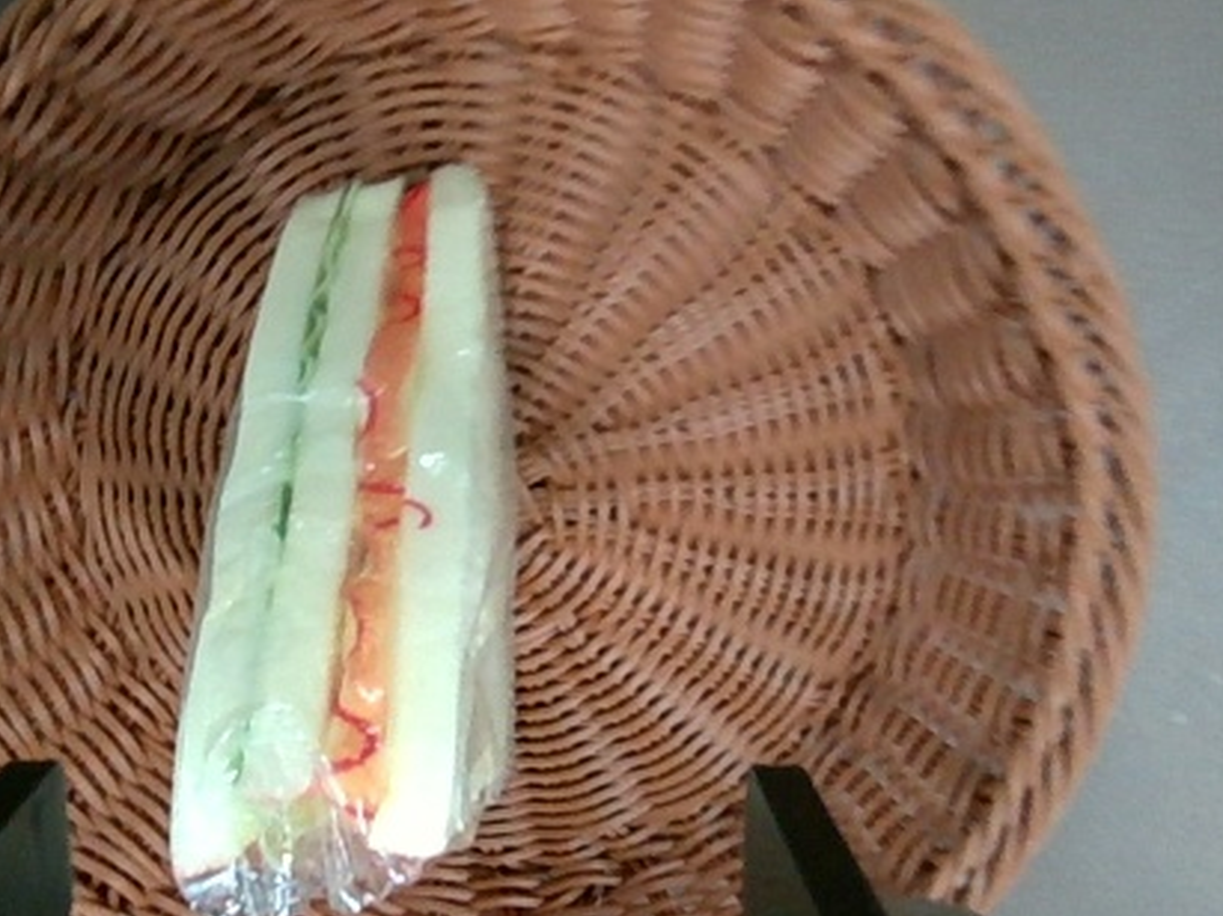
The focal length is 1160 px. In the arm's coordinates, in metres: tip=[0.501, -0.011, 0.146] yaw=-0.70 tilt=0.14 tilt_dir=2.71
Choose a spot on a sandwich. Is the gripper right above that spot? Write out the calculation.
Sandwich: at (352, 548)
Where the gripper would land: (468, 653)
Offset right in the picture: about -0.024 m
Offset up in the picture: about 0.015 m
Picture right, in the arm's axes = (cos(yaw), sin(yaw)) = (cos(-0.70), sin(-0.70)) = (0.765, -0.644)
Picture up, in the arm's axes = (-sin(yaw), cos(yaw)) = (0.644, 0.765)
Move = offset right * picture right + offset up * picture up = -0.024 * (0.765, -0.644) + 0.015 * (0.644, 0.765) = (-0.009, 0.027) m
Target = tip + move = (0.501, -0.011) + (-0.009, 0.027) = (0.492, 0.016) m
Length of the move = sqrt((-0.009)^2 + 0.027^2) = 0.028 m
Lined up (within 0.02 m)? 0.028 >= 0.02, so no
